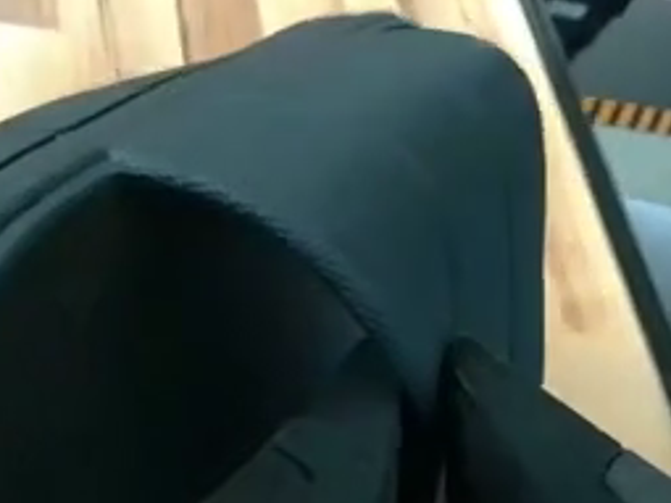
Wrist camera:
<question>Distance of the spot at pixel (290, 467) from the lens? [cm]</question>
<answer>7.1 centimeters.</answer>
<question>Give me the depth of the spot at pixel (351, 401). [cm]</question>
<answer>8.5 centimeters.</answer>
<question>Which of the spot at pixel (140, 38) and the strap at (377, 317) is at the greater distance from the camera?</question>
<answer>The spot at pixel (140, 38).</answer>
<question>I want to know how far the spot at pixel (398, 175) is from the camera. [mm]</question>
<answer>111 millimeters.</answer>
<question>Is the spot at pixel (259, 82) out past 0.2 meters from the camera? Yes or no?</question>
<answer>No.</answer>
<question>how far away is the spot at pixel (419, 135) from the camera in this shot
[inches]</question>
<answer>4.7 inches.</answer>
